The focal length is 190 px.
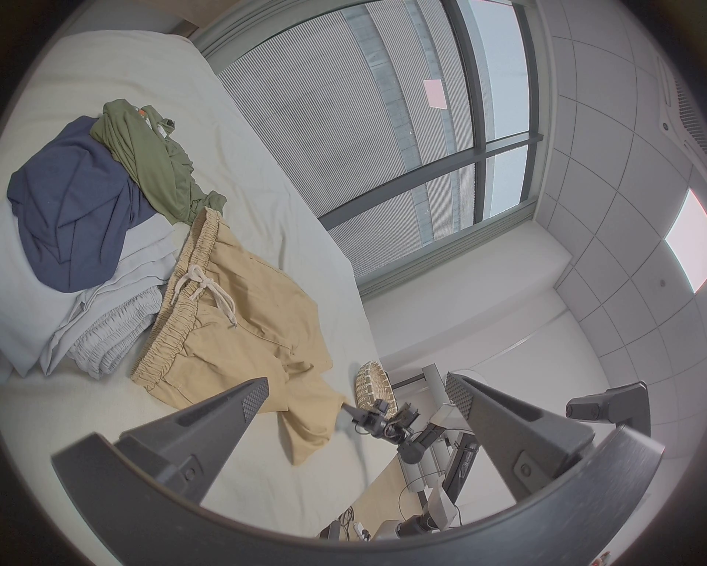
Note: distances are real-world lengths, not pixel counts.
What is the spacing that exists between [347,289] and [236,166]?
35.38 inches

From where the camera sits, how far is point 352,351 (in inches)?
31.42

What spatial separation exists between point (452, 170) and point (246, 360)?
1939 millimetres

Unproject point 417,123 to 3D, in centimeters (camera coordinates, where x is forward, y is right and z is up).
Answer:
(118.5, 49.7, 125.5)

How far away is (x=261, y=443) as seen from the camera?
8.85 inches

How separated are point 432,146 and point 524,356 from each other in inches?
108.16

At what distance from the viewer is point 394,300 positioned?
2277 millimetres

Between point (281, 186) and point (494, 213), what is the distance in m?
2.504

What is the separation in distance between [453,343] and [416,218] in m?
1.726

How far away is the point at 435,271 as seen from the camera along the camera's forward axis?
224.2cm

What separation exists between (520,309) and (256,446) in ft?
10.604

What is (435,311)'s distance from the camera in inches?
79.94

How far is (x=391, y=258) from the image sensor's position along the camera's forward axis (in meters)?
2.193

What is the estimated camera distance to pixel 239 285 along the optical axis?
0.292 meters

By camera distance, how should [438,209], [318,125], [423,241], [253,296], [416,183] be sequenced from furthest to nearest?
1. [423,241]
2. [438,209]
3. [416,183]
4. [318,125]
5. [253,296]

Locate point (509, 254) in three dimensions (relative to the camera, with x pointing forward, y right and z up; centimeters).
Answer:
(195.4, 193.6, 36.8)

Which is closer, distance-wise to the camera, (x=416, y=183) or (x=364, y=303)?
(x=416, y=183)

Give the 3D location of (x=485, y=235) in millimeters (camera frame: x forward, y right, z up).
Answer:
(2032, 1619, 592)

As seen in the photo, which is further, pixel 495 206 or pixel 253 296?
pixel 495 206

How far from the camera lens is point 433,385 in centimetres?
193.5

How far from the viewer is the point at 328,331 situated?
665 millimetres

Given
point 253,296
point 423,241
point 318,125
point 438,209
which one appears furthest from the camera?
point 423,241

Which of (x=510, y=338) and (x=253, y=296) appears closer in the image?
(x=253, y=296)
